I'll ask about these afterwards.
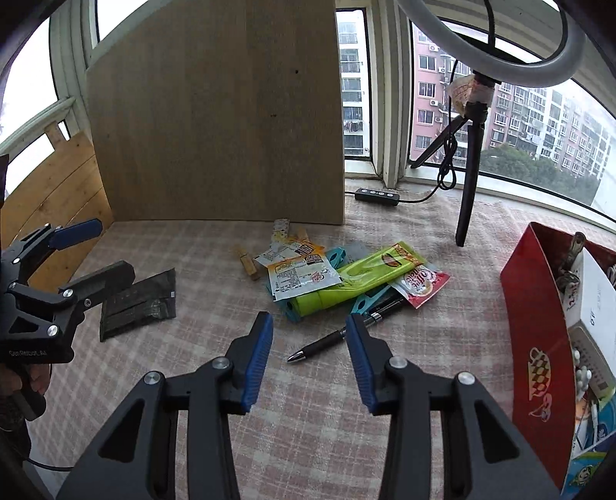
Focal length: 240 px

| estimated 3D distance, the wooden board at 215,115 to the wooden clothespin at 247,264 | 8 inches |
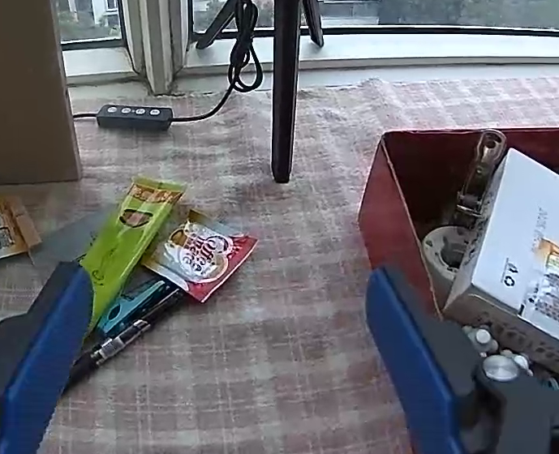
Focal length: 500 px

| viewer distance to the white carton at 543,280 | 10 inches |
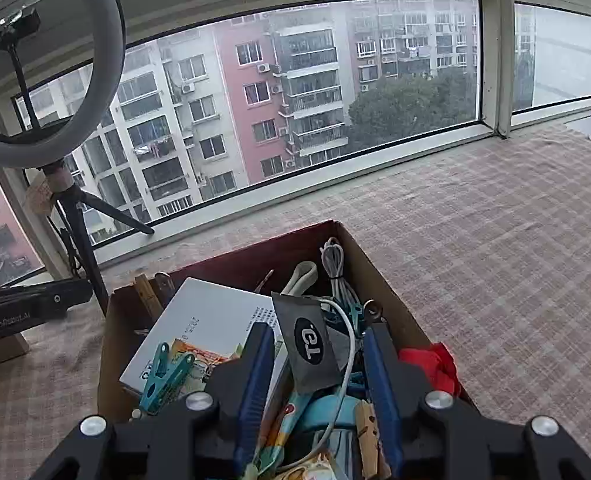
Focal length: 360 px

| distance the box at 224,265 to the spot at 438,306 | 9 inches |
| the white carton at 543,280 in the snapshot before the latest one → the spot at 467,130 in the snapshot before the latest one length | 5 inches |
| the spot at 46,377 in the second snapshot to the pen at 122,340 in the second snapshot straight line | 9 inches |
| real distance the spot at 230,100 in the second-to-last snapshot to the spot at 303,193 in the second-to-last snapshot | 5 inches |
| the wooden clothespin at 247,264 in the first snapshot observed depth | 11 inches |
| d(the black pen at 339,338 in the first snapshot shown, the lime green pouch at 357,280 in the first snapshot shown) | 2 inches |
